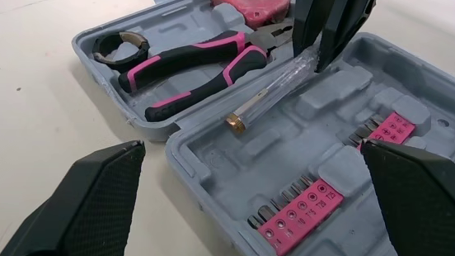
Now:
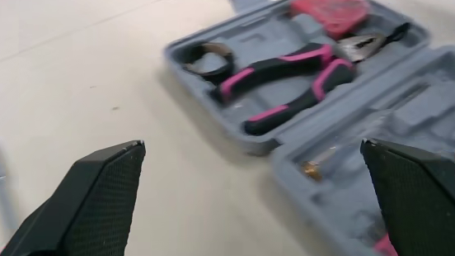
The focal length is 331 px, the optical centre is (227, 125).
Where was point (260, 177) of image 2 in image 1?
[160, 163]
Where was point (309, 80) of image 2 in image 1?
[223, 67]
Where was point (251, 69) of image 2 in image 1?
[158, 57]
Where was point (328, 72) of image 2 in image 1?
[239, 58]
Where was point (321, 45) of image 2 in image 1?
[236, 33]
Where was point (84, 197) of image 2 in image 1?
on the gripper
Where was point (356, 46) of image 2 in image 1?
[273, 34]
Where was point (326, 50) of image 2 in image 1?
[240, 37]
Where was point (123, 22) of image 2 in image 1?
[41, 13]
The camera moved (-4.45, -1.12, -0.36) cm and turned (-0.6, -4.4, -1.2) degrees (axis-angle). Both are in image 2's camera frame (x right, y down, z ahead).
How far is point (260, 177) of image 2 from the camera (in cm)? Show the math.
Match in image 1: (160, 163)
Lens distortion: small
With the camera's turn undone = (160, 163) rotated by (0.6, 4.4, 1.2) degrees = (185, 158)
Shift in x = 185 - 260 = -75 px
Pixels from centre = 185 - 227 = -42 px
Depth = (focal length * move right - pixels from centre * move ahead) / shift = (331 * (-4.45) - (-42) * (-0.36)) / (-75) = (-1472.95 - 15.12) / (-75) = -1488.07 / (-75) = 19.8 cm
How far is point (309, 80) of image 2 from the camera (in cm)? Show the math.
Match in image 1: (223, 67)
Lens distortion: small
With the camera's turn undone = (223, 67) rotated by (0.6, 4.4, 1.2) degrees = (250, 63)
Shift in x = 250 - 309 = -59 px
Pixels from centre = 250 - 227 = 23 px
Depth = (focal length * move right - pixels from centre * move ahead) / shift = (331 * (-4.45) - 23 * (-0.36)) / (-59) = (-1472.95 - (-8.28)) / (-59) = -1464.67 / (-59) = 24.8 cm
